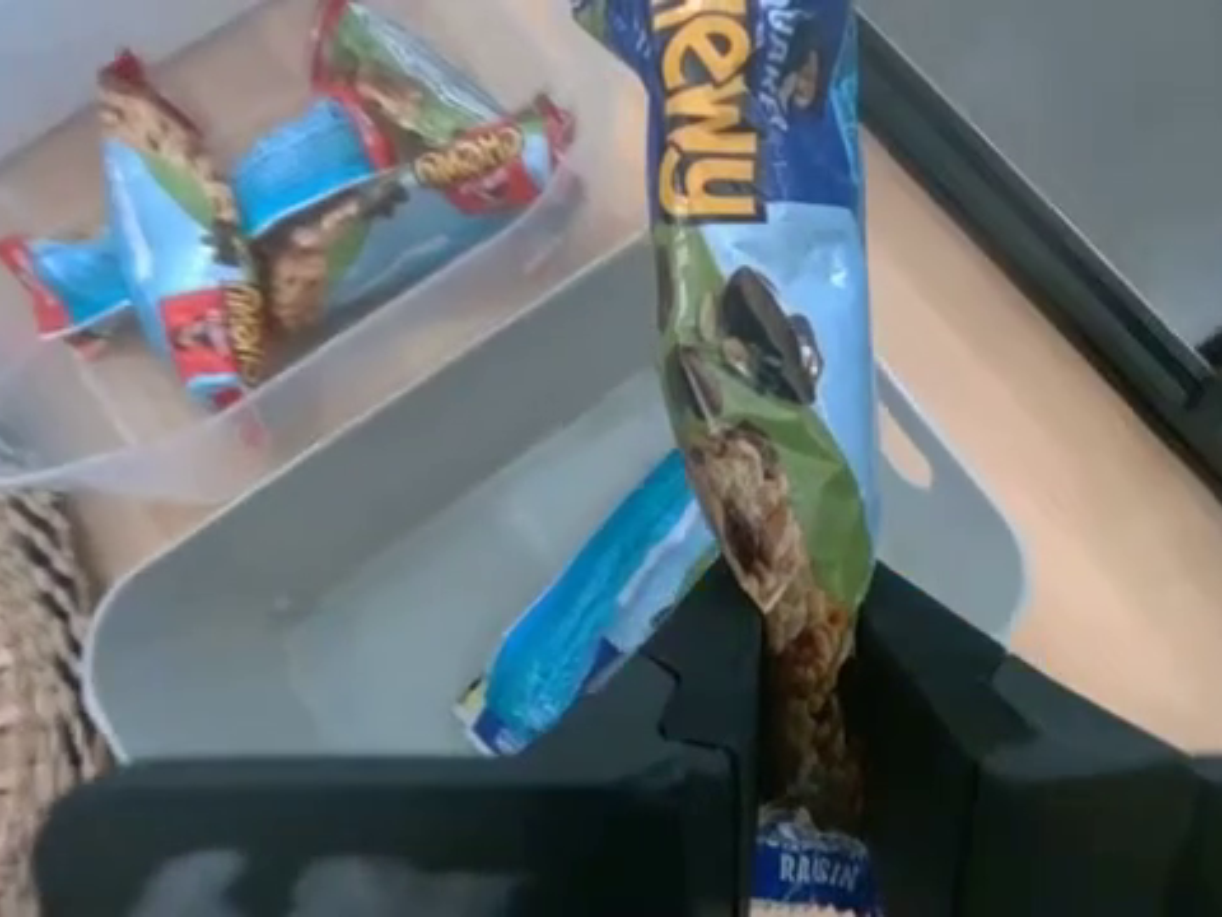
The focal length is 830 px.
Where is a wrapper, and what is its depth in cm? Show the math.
Pixel: (174, 207)
Edges: (115, 246), (238, 213)
Apparent size = √((238 - 115)² + (246 - 213)²) = 127 px
Real size ≈ 3.8 cm
Distance = focal length · real size / apparent size = 830 · 3.8 / 127 = 24.8 cm
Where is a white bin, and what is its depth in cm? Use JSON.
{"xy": [299, 638], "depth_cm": 25.8}
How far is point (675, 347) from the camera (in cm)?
8.7
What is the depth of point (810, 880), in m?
0.085
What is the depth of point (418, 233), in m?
0.258
